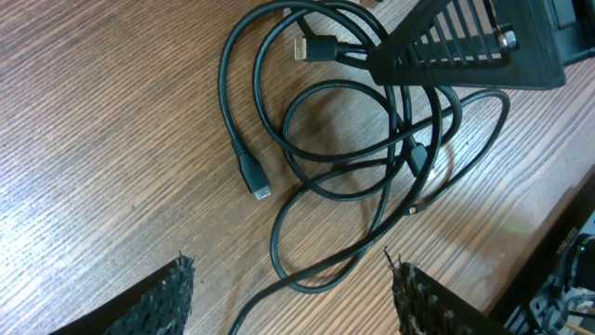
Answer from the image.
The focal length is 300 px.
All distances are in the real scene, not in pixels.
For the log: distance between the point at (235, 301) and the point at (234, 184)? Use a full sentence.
Measured in 3D, the distance from the point at (235, 301) to the point at (234, 184) is 0.088 m.
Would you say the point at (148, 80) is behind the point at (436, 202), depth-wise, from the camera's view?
Nope
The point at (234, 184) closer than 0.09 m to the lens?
Nope
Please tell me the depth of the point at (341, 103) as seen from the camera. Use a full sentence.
Along the camera's viewing axis, the point at (341, 103) is 0.239 m out.
